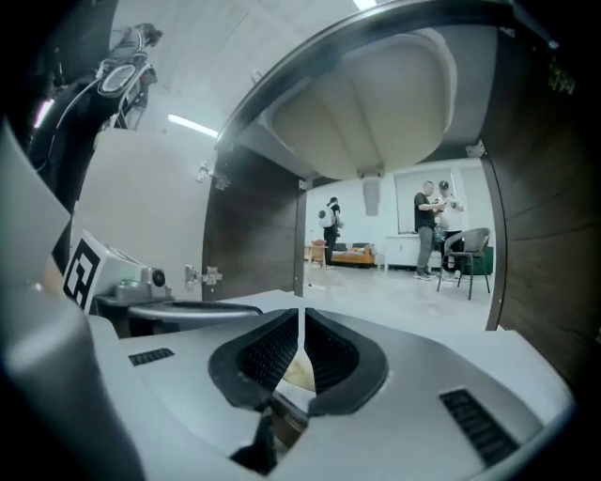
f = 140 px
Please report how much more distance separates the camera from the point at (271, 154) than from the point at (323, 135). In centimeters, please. 23.1 cm.
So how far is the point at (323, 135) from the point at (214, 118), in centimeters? 34.5 cm.
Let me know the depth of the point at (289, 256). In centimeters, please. 61.9 cm.
